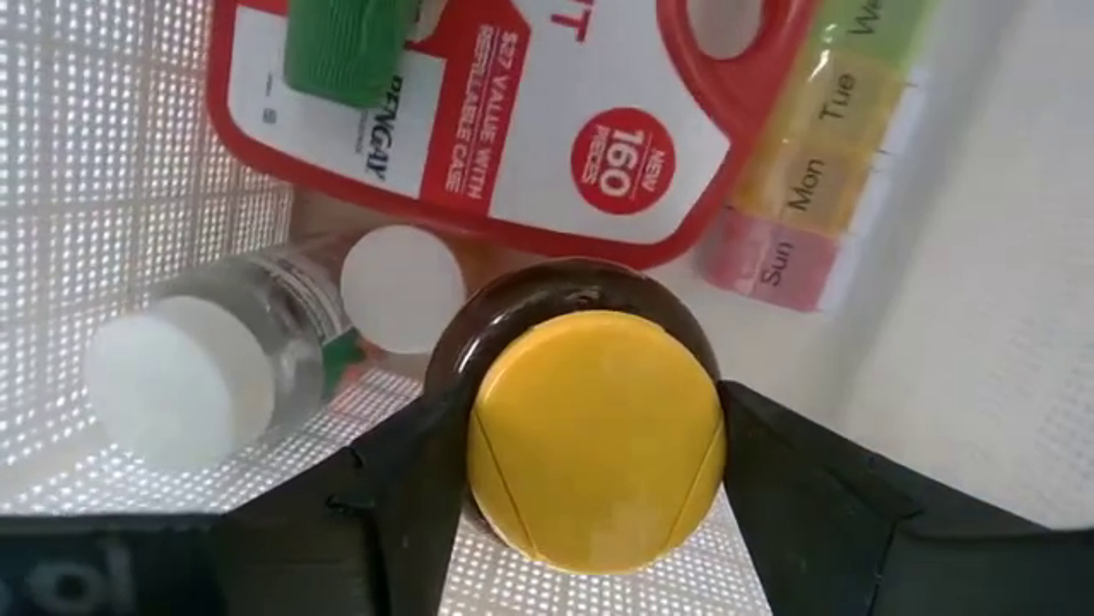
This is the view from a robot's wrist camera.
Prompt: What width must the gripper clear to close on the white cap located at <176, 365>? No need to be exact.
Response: 2 inches

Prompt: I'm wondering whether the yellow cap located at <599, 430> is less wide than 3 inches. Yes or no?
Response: yes

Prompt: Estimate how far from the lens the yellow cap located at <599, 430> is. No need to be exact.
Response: 4 inches

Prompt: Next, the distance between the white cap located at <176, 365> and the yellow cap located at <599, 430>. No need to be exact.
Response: 5 inches

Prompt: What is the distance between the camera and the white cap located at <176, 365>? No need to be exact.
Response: 6 inches

